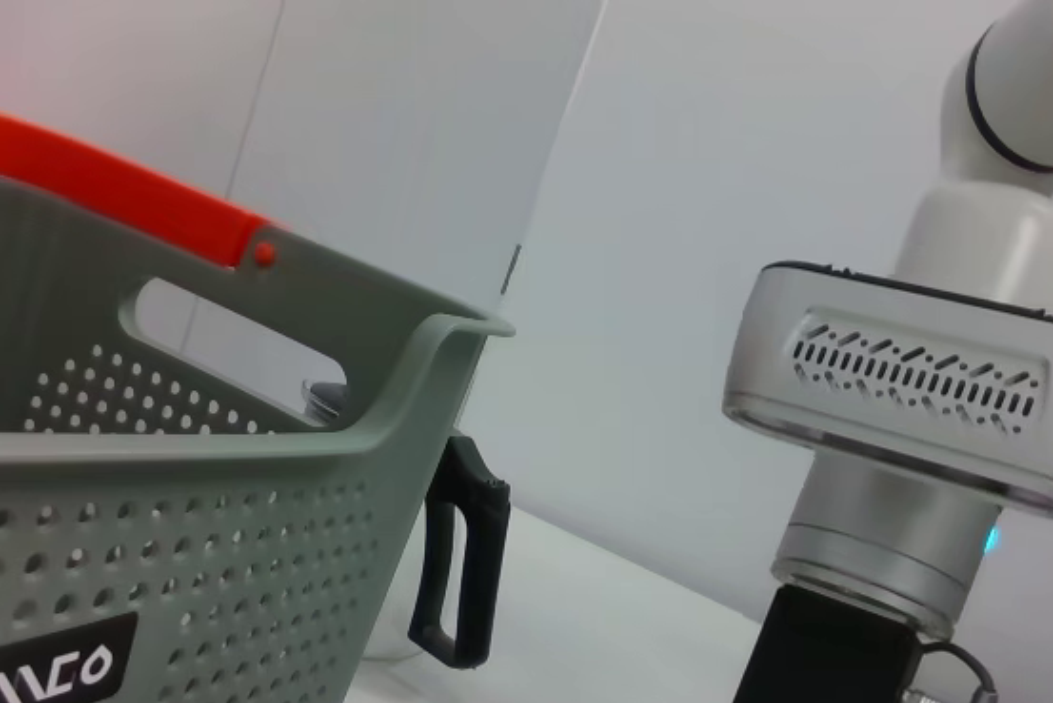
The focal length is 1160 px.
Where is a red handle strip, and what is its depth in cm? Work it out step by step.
Pixel: (63, 160)
Endpoints: (63, 197), (82, 142)
Apparent span = sqrt((82 - 63)^2 + (197 - 142)^2) = 58 px
Real span: about 2.3 cm
Depth = focal length * real span / apparent span = 1160 * 2.3 / 58 = 46.0 cm
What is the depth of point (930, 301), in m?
0.292
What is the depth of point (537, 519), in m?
0.968
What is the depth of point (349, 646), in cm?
37.0
